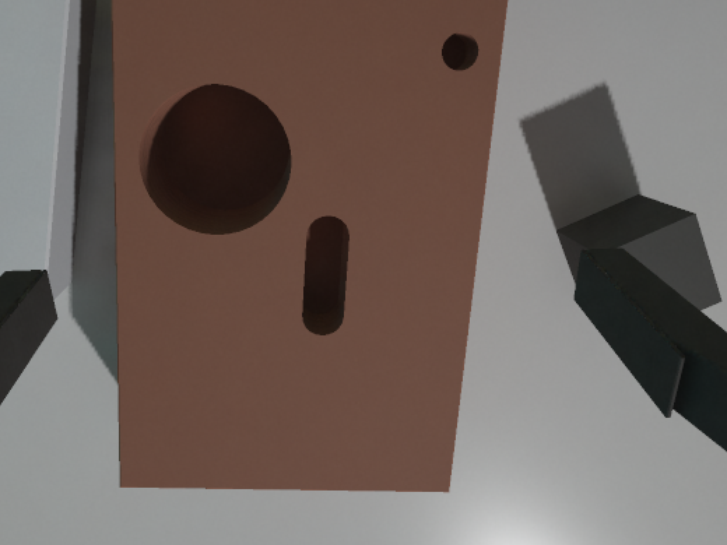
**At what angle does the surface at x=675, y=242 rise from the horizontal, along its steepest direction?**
0 degrees.

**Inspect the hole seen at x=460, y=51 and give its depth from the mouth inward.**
1.0 cm.

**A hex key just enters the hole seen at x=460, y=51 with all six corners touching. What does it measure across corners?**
0.9 cm.

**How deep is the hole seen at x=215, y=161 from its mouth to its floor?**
3.1 cm.

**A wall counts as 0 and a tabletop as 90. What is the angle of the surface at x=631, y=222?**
0 degrees.

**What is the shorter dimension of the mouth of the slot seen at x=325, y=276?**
1.1 cm.

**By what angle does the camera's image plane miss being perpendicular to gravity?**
20 degrees.

